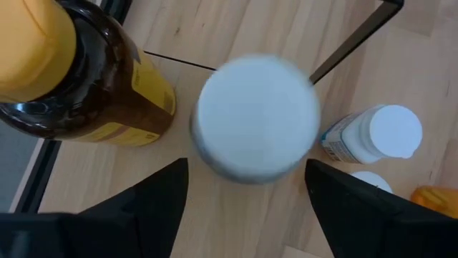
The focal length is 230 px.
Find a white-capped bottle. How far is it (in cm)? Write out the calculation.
Pixel: (257, 117)
Opposite edges: (232, 179), (280, 59)
Apparent span = sqrt((280 - 232)^2 + (179 - 59)^2) = 129 px
Real span ≈ 5.3 cm
Distance = focal length * real span / apparent span = 230 * 5.3 / 129 = 9.4 cm
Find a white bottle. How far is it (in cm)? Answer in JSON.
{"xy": [371, 136], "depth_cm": 16.8}
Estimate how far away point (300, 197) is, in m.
0.245
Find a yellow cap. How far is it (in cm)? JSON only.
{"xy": [34, 49], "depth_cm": 7.8}
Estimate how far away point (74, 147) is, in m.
0.209
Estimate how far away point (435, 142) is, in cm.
25.0
